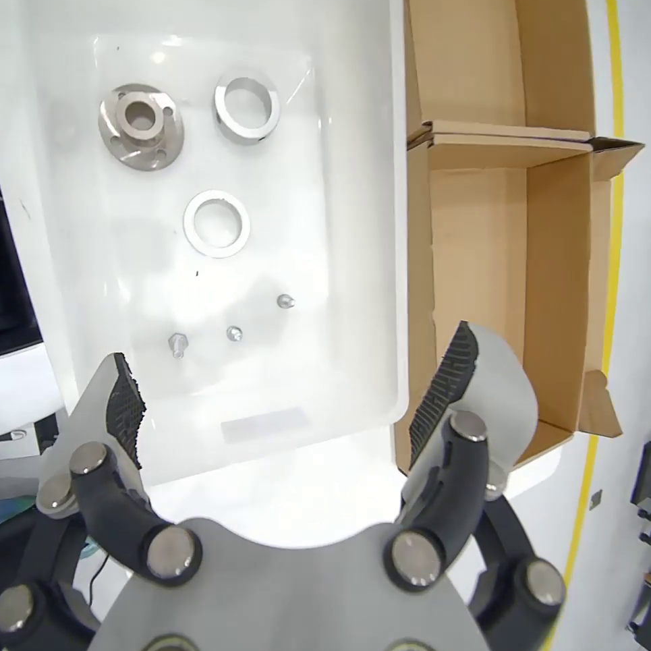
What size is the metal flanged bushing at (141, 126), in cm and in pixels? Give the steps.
Physical span ≈ 5.5 cm
Endpoints: (106, 144), (177, 109)
Span in pixels = √((177 − 106)² + (144 − 109)²) = 79 px
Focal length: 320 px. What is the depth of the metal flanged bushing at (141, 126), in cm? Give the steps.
Distance from the camera = focal length × physical span ÷ span in pixels = 320 × 5.5 ÷ 79 = 22.3 cm
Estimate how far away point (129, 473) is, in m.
0.080
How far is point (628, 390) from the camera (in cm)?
177.2
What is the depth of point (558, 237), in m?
0.334
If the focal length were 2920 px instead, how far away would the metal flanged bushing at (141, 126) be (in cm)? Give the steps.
Distance from the camera = focal length × physical span ÷ span in pixels = 2920 × 5.5 ÷ 79 = 203.3 cm
